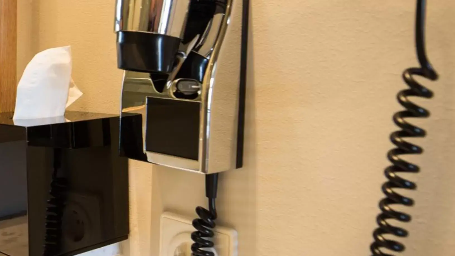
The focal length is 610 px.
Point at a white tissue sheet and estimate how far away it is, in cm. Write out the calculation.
Location: (46, 86)
Opposite edges: (28, 120), (68, 45)
Size in the image = √((68 - 28)² + (120 - 45)²) = 85 px
Actual size ≈ 9.0 cm
Distance from the camera = focal length · actual size / size in the image = 610 · 9.0 / 85 = 64.6 cm
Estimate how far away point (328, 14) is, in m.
0.52
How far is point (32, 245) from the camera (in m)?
0.59
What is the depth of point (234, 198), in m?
0.58
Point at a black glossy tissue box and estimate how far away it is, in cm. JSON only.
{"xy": [38, 185], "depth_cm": 59.6}
